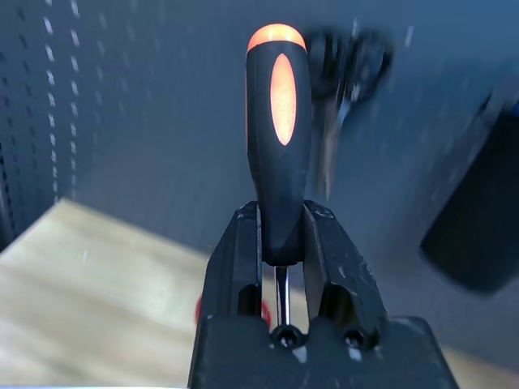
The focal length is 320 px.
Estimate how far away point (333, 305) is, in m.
0.081
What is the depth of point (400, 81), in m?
0.255
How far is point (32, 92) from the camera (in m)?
0.313
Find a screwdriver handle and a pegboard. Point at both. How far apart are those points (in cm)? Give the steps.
Screwdriver handle: at (278, 91), depth ≈ 11.8 cm
Pegboard: at (123, 103), depth ≈ 30.3 cm
Difference across the image ≈ 14.3 cm
Depth difference = 30.3 - 11.8 = 18.5 cm
Distance = √(difference across the image² + depth difference²) = √(14.3² + 18.5²) = 23.4 cm
